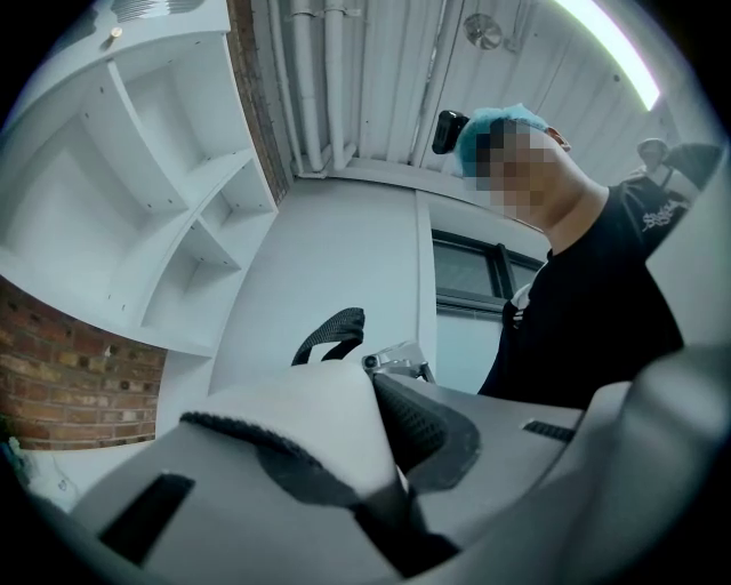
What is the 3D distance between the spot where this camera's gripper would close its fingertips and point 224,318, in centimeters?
60.2

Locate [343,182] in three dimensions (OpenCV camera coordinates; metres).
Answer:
(-0.191, -0.933, 1.326)

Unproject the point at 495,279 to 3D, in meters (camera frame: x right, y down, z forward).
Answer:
(1.314, -0.119, 1.508)

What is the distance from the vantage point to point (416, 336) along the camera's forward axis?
830 mm

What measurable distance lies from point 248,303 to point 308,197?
2.994ft

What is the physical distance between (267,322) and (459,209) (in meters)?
1.656

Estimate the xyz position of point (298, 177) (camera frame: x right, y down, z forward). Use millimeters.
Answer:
(-599, -1017, 1324)

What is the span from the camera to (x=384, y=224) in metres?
1.132

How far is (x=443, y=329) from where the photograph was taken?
114.2 centimetres

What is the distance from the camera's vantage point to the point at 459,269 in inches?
59.86

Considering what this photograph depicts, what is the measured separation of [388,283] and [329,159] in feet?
3.408

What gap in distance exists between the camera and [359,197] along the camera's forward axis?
1.245 m

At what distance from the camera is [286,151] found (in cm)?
104.9

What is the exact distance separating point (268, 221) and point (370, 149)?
3.857 ft

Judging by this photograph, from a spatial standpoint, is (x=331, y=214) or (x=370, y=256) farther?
(x=331, y=214)

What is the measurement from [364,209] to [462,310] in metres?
1.042

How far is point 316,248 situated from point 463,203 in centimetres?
131.1

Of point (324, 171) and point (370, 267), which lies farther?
point (324, 171)

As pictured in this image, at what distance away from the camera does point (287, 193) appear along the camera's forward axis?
123.1 cm

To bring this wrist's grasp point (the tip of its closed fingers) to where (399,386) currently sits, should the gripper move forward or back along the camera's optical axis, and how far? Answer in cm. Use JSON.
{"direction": "back", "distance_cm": 2.2}

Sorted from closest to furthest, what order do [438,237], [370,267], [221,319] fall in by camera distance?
[221,319] < [370,267] < [438,237]

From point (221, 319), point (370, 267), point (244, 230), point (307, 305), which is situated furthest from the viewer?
point (370, 267)

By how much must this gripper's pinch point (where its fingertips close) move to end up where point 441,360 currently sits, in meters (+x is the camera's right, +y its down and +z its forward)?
(0.498, 0.411, 0.940)

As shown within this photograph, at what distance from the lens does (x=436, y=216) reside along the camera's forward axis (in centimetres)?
142.4

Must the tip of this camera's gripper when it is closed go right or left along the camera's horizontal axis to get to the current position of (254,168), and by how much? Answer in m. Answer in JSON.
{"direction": "left", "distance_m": 0.409}

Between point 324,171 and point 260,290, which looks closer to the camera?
point 260,290

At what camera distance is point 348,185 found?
1305mm
